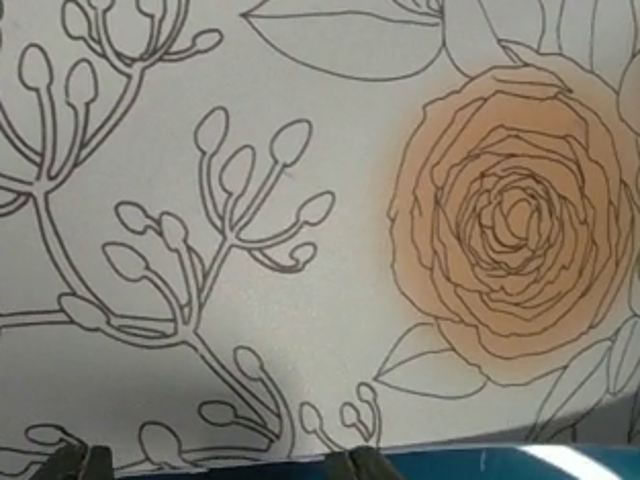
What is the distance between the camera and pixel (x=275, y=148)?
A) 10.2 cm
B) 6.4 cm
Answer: A)
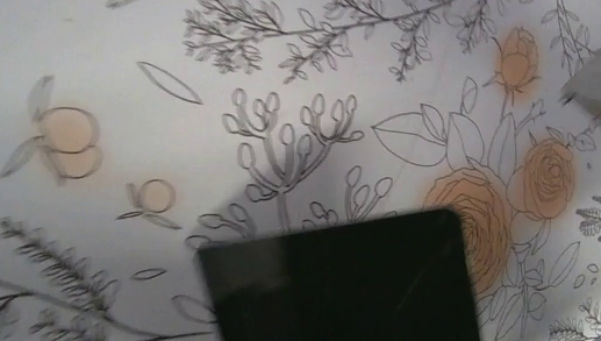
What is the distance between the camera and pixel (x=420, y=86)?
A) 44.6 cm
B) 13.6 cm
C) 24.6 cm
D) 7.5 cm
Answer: B)
